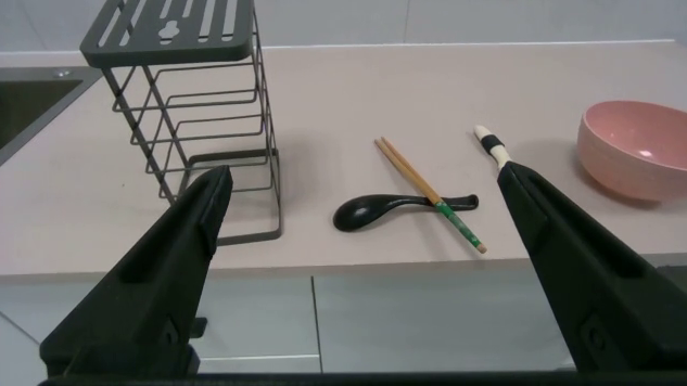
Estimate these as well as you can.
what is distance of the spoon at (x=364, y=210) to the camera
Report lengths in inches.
14.6 in.
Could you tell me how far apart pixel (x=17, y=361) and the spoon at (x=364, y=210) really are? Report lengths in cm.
55.6 cm.
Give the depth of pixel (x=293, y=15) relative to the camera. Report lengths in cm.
74.1 cm.
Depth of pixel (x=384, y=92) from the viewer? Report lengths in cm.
62.0 cm.
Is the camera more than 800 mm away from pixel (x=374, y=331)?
Nope.
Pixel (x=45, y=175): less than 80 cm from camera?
Yep.
